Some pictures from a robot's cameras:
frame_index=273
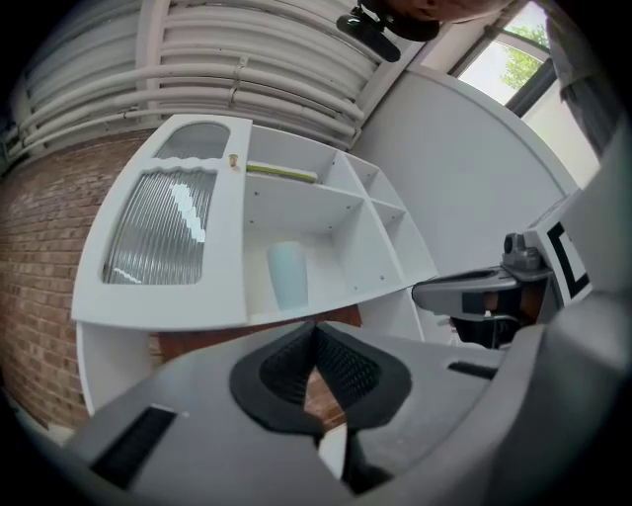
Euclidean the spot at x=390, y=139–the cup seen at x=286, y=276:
136 centimetres
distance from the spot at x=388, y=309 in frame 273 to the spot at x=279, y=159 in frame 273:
72 centimetres
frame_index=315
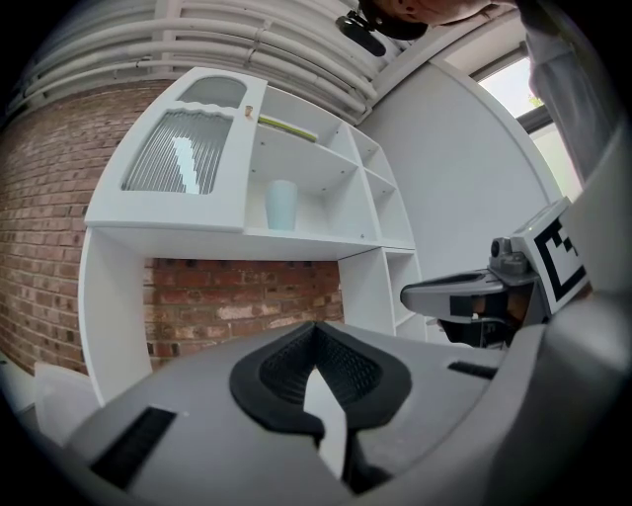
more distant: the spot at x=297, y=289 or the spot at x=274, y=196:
the spot at x=297, y=289
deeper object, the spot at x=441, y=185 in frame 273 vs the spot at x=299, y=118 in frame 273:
the spot at x=299, y=118 in frame 273
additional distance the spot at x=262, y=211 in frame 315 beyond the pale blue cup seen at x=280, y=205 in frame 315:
22 centimetres
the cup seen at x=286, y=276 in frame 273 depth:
26 centimetres
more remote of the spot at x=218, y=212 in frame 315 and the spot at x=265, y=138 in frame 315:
the spot at x=265, y=138 in frame 315
